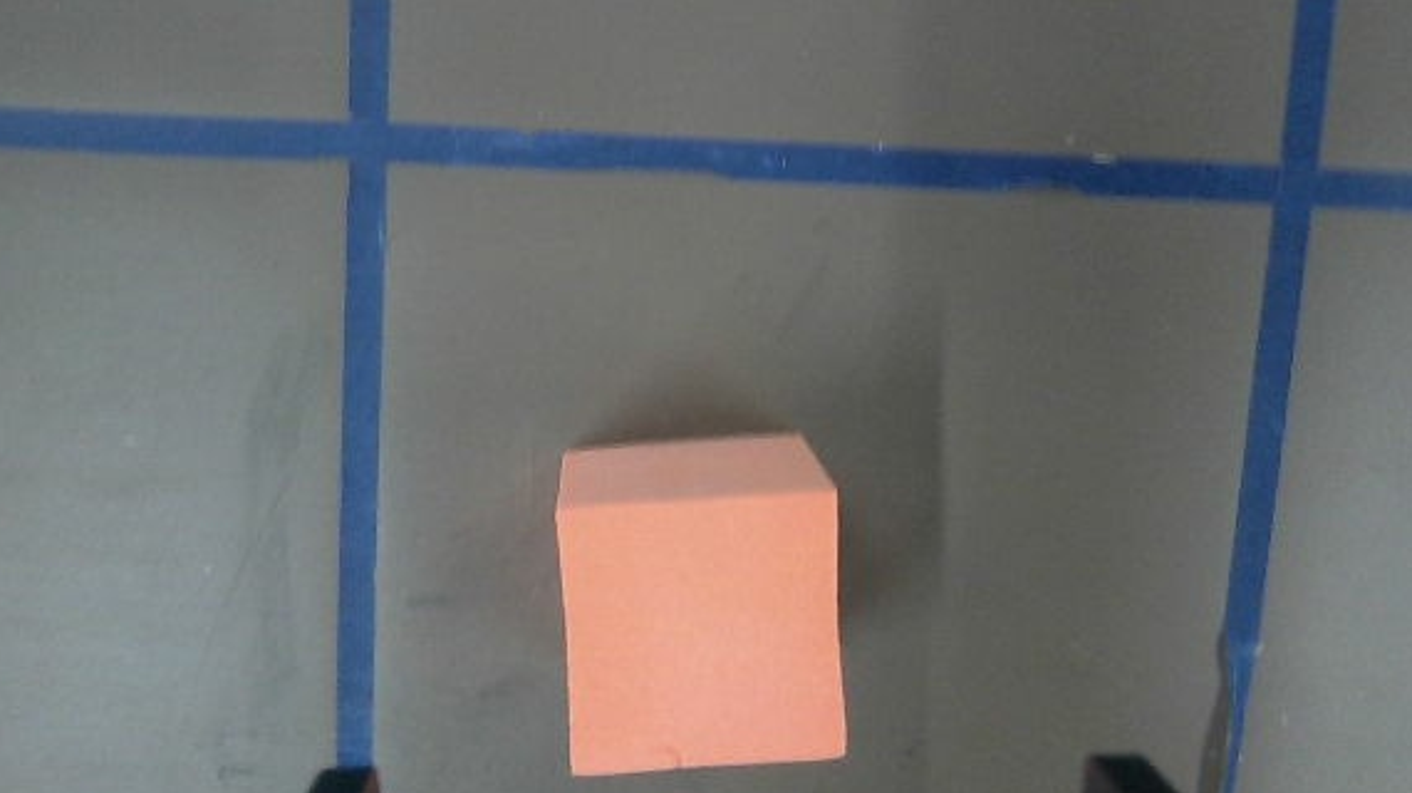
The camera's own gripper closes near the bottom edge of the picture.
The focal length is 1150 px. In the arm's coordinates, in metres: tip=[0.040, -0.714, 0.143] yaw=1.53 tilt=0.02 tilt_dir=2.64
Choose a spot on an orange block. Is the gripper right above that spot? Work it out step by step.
Orange block: at (697, 543)
Where the gripper would land: (695, 617)
Offset right in the picture ≈ 0.000 m
Offset up in the picture ≈ 0.016 m
Picture right, in the arm's axes = (cos(yaw), sin(yaw)) = (cos(1.53), sin(1.53)) = (0.041, 0.999)
Picture up, in the arm's axes = (-sin(yaw), cos(yaw)) = (-0.999, 0.041)
Move = offset right × picture right + offset up × picture up = 0.000 × (0.041, 0.999) + 0.016 × (-0.999, 0.041) = (-0.016, 0.001) m
New position = tip + move = (0.040, -0.714) + (-0.016, 0.001) = (0.024, -0.713) m
Length of the move = √((-0.016)² + 0.001²) = 0.016 m
Lined up (within 0.02 m)? 0.016 < 0.02, so yes
